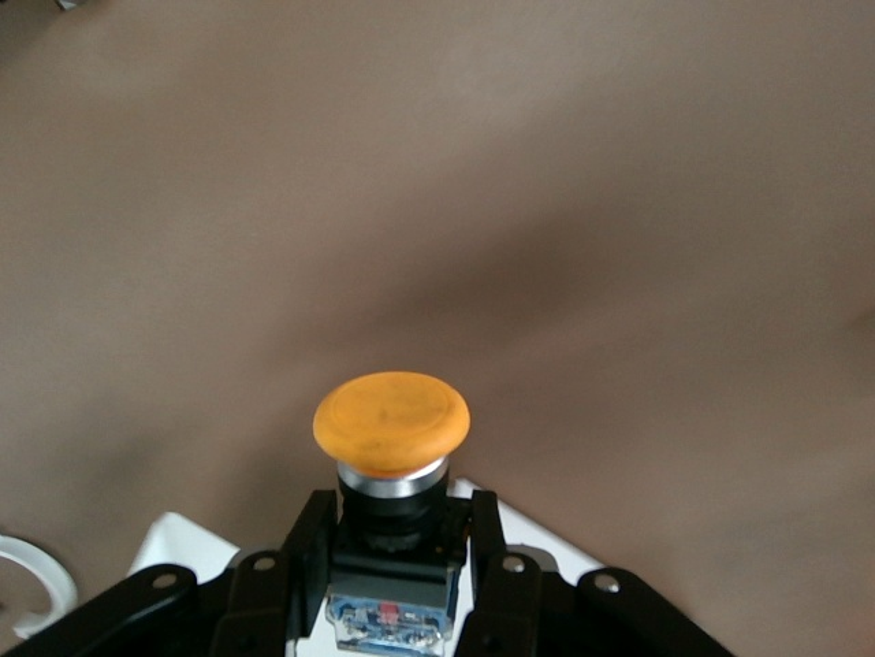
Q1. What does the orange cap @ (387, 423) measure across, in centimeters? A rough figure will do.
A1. Somewhere near 4 cm.

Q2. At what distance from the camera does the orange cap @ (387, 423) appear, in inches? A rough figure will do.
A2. That's 5 in.

